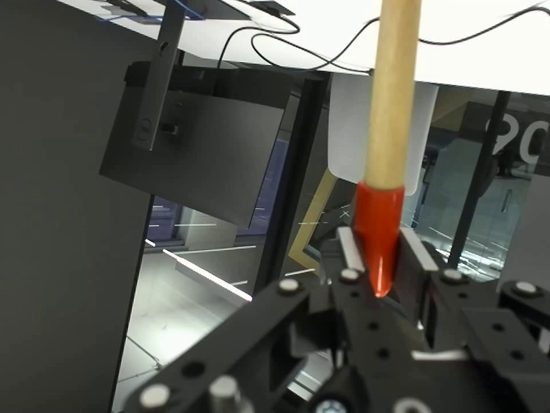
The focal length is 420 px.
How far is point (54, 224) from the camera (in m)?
1.771
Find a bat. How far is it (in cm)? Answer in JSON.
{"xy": [393, 109], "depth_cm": 15.0}
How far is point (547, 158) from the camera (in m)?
0.608
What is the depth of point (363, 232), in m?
0.160
